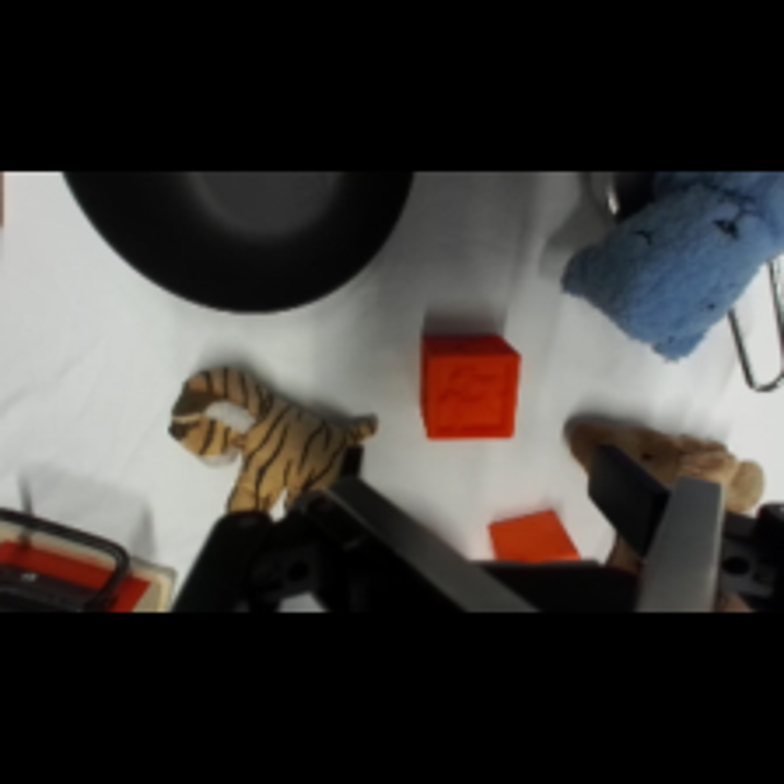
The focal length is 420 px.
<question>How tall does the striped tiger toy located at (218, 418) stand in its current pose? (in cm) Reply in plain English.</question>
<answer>The striped tiger toy located at (218, 418) stands 6.5cm high.</answer>
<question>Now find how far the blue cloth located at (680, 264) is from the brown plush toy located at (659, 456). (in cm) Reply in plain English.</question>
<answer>The distance separating the brown plush toy located at (659, 456) and the blue cloth located at (680, 264) is roughly 15.1cm.</answer>
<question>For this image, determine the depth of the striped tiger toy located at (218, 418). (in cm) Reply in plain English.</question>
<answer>Seen from the camera, the striped tiger toy located at (218, 418) lies at a depth of 26.2cm.</answer>
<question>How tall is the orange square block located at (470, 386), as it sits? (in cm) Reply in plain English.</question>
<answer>As it sits, the orange square block located at (470, 386) is 4.9cm tall.</answer>
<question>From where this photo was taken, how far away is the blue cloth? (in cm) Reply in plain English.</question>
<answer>The scene depth at the blue cloth is 19.9cm.</answer>
